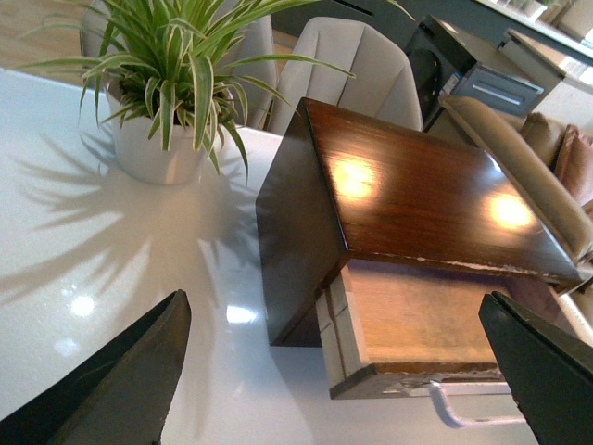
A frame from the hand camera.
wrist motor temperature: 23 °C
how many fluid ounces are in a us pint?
16 fluid ounces

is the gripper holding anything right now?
no, it doesn't look like it's holding anything.

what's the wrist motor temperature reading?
23 °c

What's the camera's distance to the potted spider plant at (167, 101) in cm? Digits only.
38.8

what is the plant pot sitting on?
the pale table

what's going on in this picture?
two dark gripper fingers are over a pale glossy table with a dark wooden box that has its drawer pulled open, and a potted plant sits behind.

